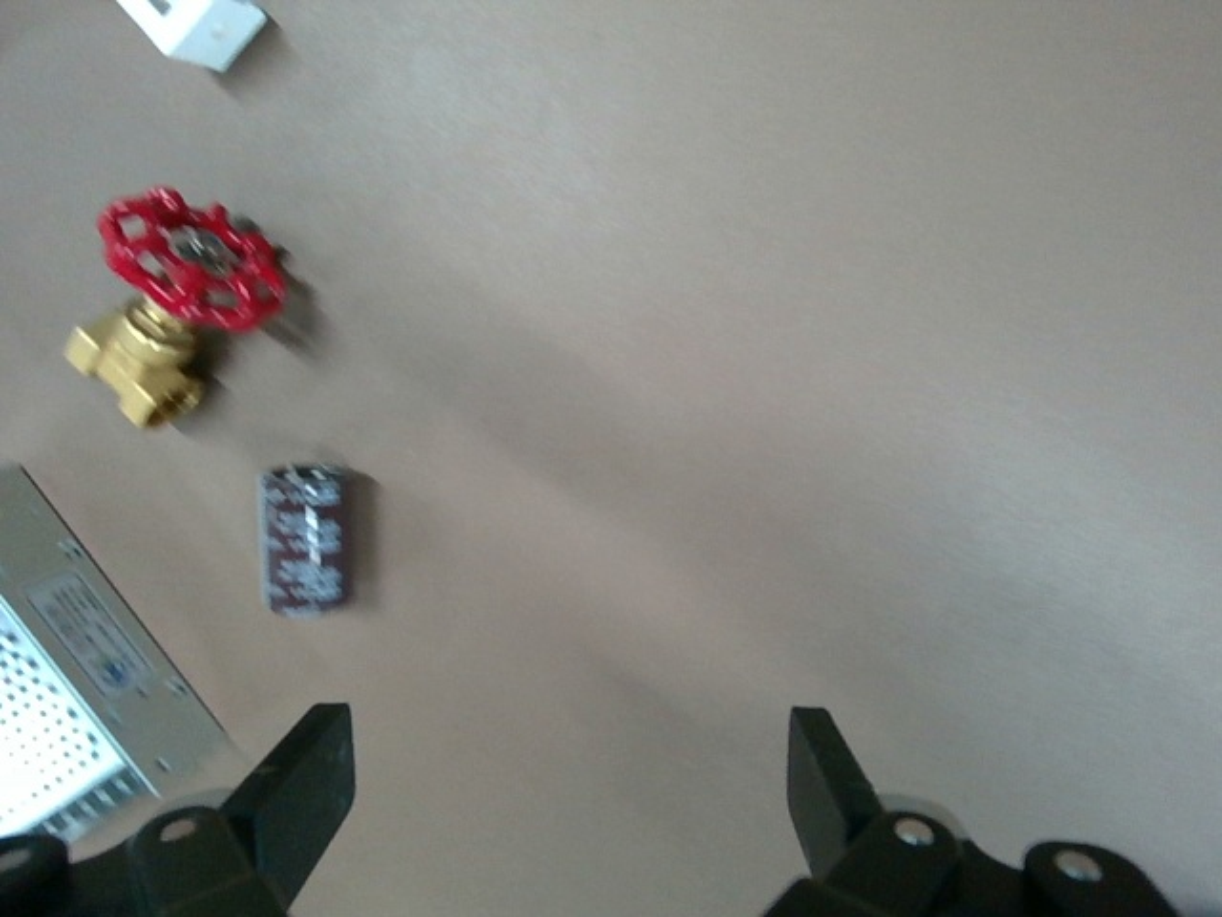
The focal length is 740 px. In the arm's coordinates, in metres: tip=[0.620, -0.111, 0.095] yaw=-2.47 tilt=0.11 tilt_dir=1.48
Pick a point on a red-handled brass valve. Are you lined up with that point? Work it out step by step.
Red-handled brass valve: at (182, 287)
Where the gripper would land: (610, 593)
Gap right in the picture ≈ -0.117 m
Gap up in the picture ≈ 0.106 m
Picture right, in the arm's axes = (cos(yaw), sin(yaw)) = (cos(-2.47), sin(-2.47)) = (-0.783, -0.622)
Picture up, in the arm's axes = (-sin(yaw), cos(yaw)) = (0.622, -0.783)
Move = gap right · picture right + gap up · picture up = -0.117 · (-0.783, -0.622) + 0.106 · (0.622, -0.783) = (0.158, -0.010) m
Target = tip + move = (0.620, -0.111) + (0.158, -0.010) = (0.778, -0.121) m
Distance to move = √(0.158² + (-0.010)²) = 0.158 m
Lined up (within 0.02 m)? 0.158 ≥ 0.02, so no
